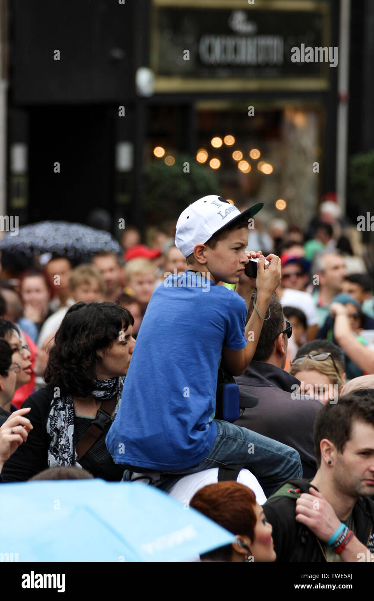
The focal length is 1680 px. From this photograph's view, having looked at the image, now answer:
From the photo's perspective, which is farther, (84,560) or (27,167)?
(27,167)

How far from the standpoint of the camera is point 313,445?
7570 mm

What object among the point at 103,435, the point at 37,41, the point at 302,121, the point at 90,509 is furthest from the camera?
the point at 302,121

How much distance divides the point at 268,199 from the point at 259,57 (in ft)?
11.7

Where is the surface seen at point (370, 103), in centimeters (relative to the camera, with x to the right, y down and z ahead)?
(455, -487, 4147)

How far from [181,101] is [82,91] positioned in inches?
178

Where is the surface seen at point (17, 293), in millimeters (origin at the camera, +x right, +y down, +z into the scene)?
(-1514, -64, 14969)

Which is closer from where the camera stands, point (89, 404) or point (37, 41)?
point (89, 404)

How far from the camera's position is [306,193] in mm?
42406

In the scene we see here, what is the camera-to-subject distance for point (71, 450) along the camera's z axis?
7.01m

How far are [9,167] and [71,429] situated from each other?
105 feet

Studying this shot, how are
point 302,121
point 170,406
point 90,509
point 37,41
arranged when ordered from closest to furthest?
point 90,509
point 170,406
point 37,41
point 302,121

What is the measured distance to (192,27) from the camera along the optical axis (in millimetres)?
39187

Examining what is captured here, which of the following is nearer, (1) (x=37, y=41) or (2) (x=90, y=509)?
(2) (x=90, y=509)

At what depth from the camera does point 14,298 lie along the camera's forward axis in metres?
13.3

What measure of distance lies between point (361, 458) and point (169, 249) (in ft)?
35.6

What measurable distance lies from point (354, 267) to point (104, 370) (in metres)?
12.4

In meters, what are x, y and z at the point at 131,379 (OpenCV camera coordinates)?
(-0.21, 0.29, 6.26)

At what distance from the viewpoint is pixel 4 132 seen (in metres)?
38.0

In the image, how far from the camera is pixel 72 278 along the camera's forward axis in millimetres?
14461

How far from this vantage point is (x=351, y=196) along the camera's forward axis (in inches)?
1633

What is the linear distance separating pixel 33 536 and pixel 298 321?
941 cm

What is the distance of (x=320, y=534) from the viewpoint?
5.93m
